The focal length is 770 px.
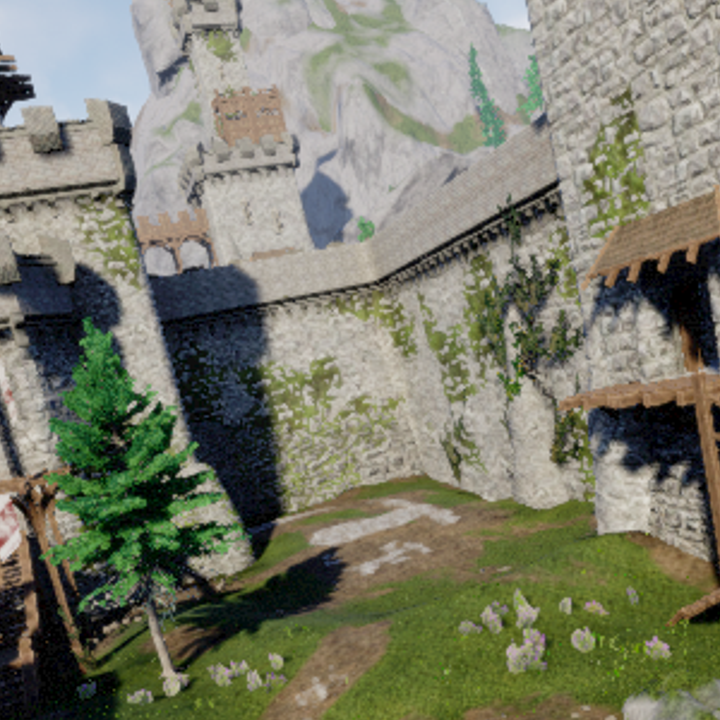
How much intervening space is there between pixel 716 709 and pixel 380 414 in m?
38.4

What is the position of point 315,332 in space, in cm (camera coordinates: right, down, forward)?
(-279, -141, 5086)

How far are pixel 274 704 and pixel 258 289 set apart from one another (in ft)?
107

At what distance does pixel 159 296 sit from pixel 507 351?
852 inches

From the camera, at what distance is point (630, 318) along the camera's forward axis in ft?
83.1

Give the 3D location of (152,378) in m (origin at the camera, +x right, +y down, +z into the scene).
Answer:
(-10.32, 1.18, 39.27)

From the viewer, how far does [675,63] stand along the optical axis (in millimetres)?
22146

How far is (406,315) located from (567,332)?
55.5ft

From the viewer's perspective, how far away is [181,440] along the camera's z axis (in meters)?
39.4

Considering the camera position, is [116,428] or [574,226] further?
[574,226]

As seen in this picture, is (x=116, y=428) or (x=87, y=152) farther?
(x=87, y=152)

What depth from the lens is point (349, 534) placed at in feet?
128

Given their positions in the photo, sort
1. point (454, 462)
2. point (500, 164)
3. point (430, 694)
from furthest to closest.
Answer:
point (454, 462)
point (500, 164)
point (430, 694)

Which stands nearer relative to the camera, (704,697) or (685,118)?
(704,697)

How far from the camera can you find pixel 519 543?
3215cm

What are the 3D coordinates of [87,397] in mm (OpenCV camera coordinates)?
(-8096, 1271, 23399)

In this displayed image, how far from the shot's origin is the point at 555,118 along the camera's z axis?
89.9 ft

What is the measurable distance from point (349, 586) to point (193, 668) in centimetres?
870

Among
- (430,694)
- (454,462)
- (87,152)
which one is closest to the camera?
(430,694)

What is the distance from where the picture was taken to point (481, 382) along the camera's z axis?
41.9 meters

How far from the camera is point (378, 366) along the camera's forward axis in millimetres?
52025

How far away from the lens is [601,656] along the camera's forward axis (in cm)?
1888

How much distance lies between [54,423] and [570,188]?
724 inches
